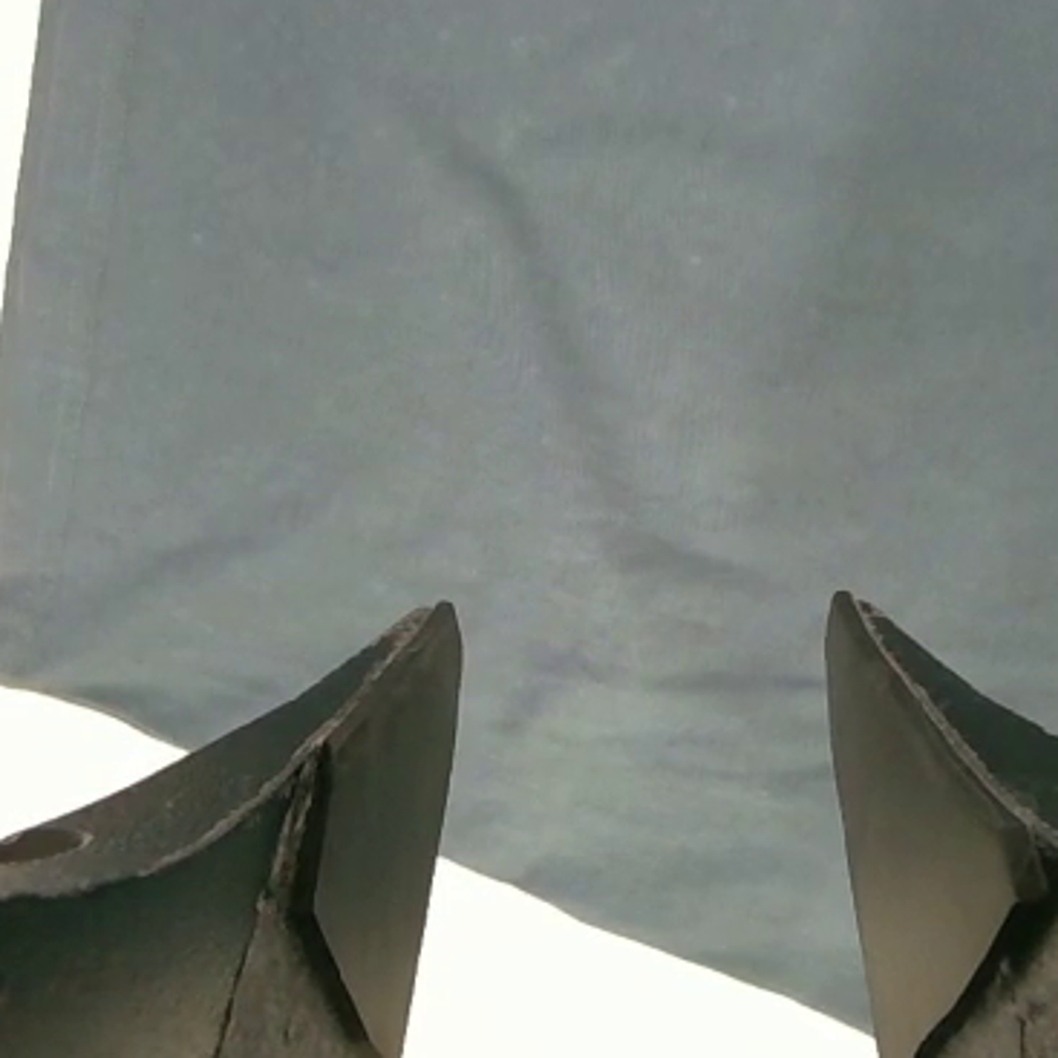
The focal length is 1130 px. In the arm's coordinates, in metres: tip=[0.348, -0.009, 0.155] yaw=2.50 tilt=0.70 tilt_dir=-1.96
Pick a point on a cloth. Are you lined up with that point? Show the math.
Cloth: at (618, 226)
Spot straight below the gripper: (757, 450)
Offset right in the picture ≈ -0.034 m
Offset up in the picture ≈ 0.056 m
Picture right, in the arm's axes = (cos(yaw), sin(yaw)) = (cos(2.50), sin(2.50)) = (-0.801, 0.598)
Picture up, in the arm's axes = (-sin(yaw), cos(yaw)) = (-0.598, -0.801)
Move = offset right × picture right + offset up × picture up = -0.034 × (-0.801, 0.598) + 0.056 × (-0.598, -0.801) = (-0.006, -0.065) m
Target = tip + move = (0.348, -0.009) + (-0.006, -0.065) = (0.342, -0.074) m
Distance to move = √((-0.006)² + (-0.065)²) = 0.065 m
Lined up (within 0.02 m)? 0.065 ≥ 0.02, so no
